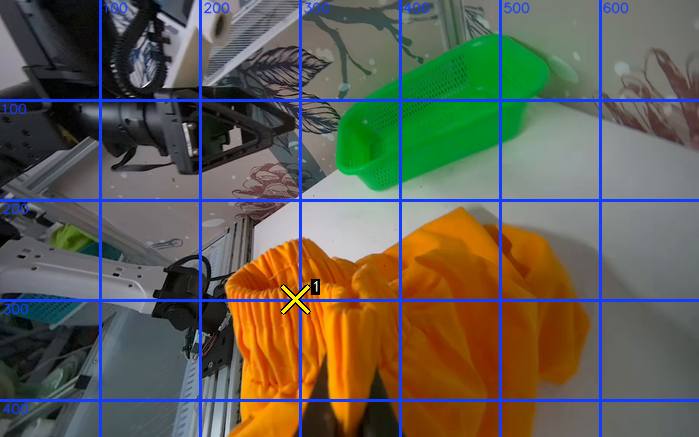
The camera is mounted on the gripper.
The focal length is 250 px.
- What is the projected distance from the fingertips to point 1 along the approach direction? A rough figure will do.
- 0.02 m
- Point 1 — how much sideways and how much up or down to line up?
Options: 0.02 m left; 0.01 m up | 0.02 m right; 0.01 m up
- 0.02 m left; 0.01 m up
